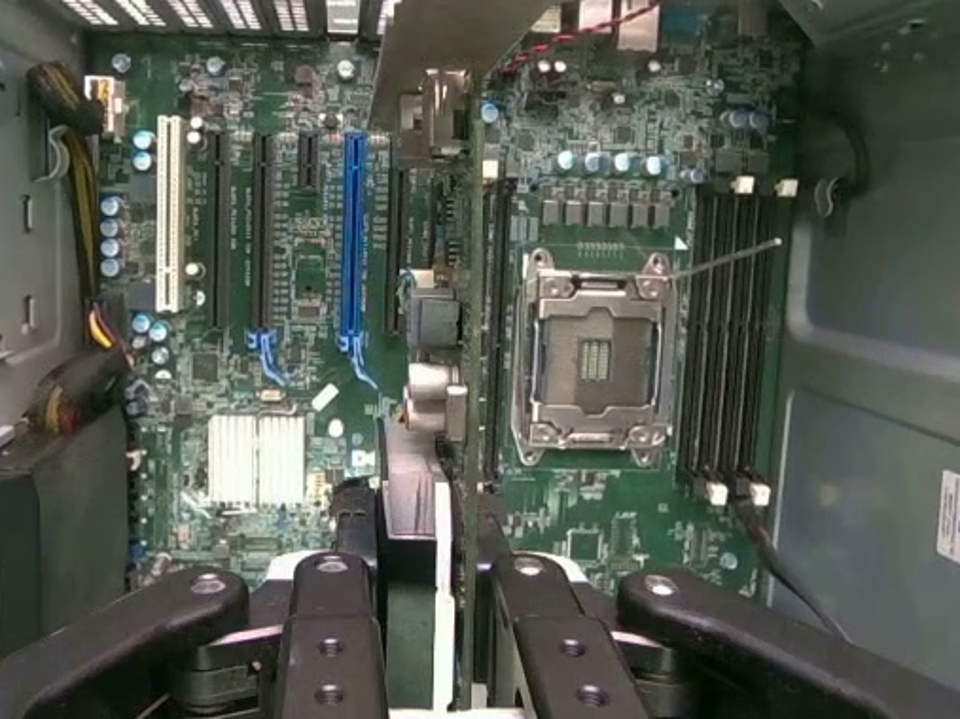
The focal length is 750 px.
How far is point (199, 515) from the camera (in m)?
0.35
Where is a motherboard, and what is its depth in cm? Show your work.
Pixel: (273, 231)
Opposite edges: (104, 289), (781, 297)
Size in the image = √((781 - 104)² + (297 - 289)²) = 677 px
Actual size ≈ 31.8 cm
Depth = focal length × actual size / size in the image = 750 × 31.8 / 677 = 35.2 cm
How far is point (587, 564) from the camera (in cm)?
36.2
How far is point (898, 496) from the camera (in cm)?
28.1
